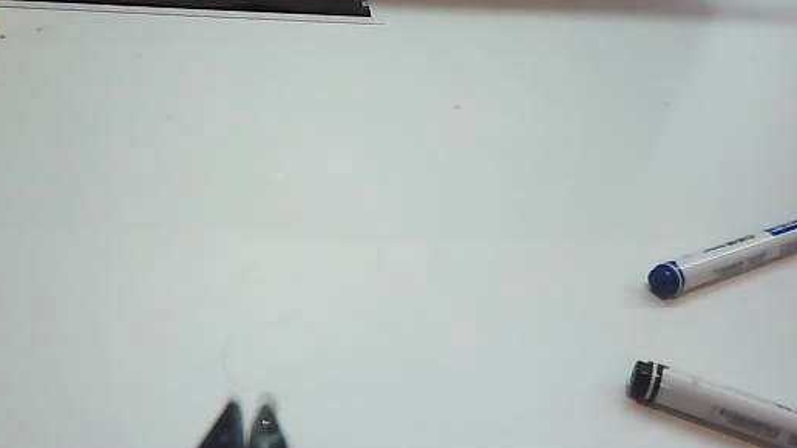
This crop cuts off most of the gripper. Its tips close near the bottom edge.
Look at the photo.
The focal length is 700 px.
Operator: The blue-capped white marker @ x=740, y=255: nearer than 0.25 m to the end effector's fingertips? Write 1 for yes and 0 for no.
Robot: 0
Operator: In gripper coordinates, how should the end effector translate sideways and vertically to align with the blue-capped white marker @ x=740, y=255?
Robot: right 0.224 m and down 0.143 m
